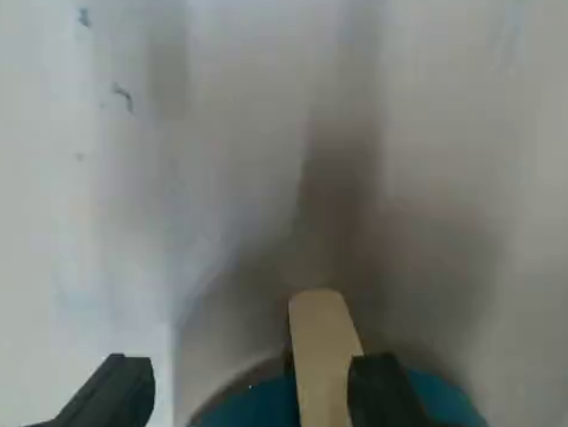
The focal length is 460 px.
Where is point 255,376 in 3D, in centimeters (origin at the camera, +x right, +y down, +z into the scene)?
(-1.8, 10.4, 29.0)

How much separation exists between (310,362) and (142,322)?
10.5 centimetres

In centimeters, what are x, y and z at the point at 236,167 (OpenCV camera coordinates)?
(-2.4, -2.3, 22.8)

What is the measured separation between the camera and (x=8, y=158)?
0.213 meters

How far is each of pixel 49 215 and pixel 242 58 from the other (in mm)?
123

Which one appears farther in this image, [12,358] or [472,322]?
[472,322]

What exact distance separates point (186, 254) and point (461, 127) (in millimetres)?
157

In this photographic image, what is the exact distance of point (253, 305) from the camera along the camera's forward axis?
26.5 cm

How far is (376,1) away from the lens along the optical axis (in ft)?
0.665

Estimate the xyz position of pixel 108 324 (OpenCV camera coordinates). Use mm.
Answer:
(-100, 63, 260)

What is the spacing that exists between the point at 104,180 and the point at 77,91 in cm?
4.3

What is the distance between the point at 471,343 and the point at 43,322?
0.861ft

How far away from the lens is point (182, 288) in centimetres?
25.5

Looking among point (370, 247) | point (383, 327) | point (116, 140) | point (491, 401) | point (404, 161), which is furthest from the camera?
point (491, 401)

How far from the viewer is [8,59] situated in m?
0.195

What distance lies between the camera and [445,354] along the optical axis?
0.299m

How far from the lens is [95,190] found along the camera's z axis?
22.5cm

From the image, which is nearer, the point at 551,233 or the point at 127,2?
the point at 127,2

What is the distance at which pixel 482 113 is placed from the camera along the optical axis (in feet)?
0.757

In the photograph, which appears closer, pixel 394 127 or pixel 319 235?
pixel 394 127

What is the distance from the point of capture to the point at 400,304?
0.910 feet

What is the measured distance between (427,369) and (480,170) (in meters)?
0.141

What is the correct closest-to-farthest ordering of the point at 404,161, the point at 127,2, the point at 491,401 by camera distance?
the point at 127,2 < the point at 404,161 < the point at 491,401
